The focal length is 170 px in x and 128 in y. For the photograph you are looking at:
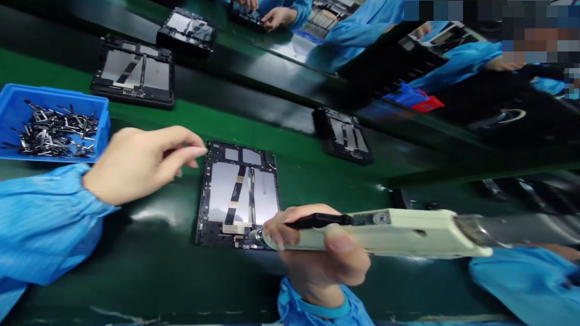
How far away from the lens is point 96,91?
0.202m

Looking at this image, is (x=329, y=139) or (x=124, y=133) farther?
(x=329, y=139)

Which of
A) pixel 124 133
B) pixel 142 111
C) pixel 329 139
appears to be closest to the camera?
pixel 124 133

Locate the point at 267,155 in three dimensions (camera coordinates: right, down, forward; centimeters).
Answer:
(-4.3, -2.1, 38.5)

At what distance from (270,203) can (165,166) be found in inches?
9.14

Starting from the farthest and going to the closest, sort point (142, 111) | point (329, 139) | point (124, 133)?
point (329, 139) → point (142, 111) → point (124, 133)

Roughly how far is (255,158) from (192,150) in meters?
0.213

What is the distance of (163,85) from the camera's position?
0.308m

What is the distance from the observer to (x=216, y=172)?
27.7 centimetres

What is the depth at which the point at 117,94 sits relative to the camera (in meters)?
0.225

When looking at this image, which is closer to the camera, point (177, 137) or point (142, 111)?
point (177, 137)

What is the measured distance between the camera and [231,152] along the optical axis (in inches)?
12.73

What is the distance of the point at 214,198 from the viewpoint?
0.247 m

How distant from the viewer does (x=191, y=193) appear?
254mm

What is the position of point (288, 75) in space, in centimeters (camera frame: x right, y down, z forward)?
(-1.5, -47.5, 81.8)

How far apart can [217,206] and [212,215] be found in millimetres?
21

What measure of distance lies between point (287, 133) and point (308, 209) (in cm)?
38.8

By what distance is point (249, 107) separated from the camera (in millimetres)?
545

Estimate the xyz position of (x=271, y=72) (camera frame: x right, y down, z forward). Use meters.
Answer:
(-0.071, -0.474, 0.759)

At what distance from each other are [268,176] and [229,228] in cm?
15.7

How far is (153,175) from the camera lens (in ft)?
0.349

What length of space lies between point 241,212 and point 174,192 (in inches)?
4.80
